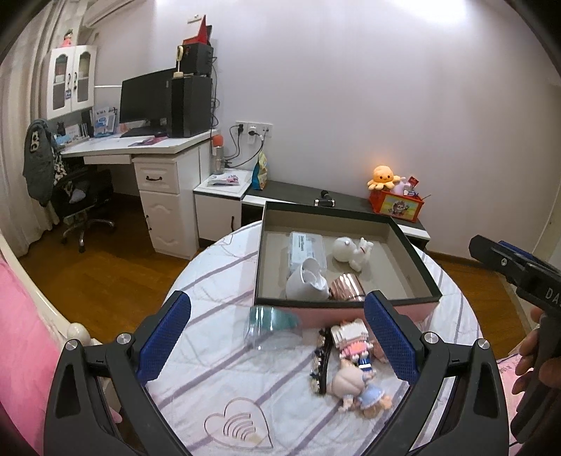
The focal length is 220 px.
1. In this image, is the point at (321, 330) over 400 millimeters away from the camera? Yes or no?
No.
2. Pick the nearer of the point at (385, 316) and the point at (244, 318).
The point at (385, 316).
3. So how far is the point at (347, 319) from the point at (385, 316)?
191 millimeters.
